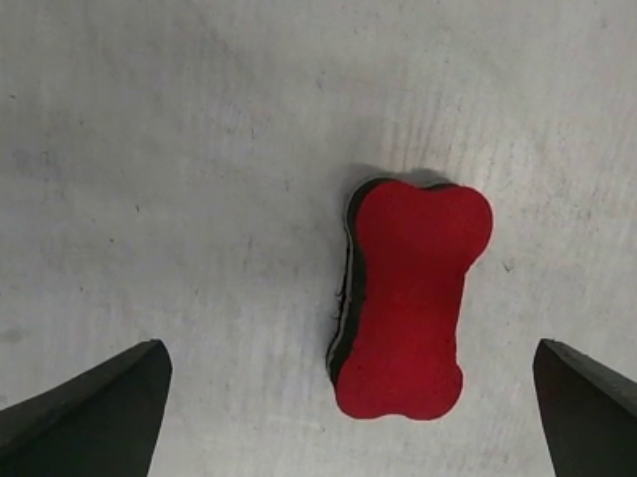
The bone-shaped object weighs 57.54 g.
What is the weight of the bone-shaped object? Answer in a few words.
57.54 g
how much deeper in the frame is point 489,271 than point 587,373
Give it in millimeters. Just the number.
79
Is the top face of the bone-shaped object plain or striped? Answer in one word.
Plain
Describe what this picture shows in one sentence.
A red bone-shaped object with a dark underside, likely an eraser, lies on a scuffed pale grey surface, with two dark gripper fingers at the lower corners of the view.
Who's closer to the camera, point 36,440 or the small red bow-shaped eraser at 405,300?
point 36,440
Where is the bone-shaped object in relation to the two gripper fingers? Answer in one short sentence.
It is lying on the surface between the two gripper fingers.
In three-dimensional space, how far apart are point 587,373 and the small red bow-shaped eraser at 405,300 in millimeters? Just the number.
65
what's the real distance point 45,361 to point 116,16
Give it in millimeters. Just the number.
97
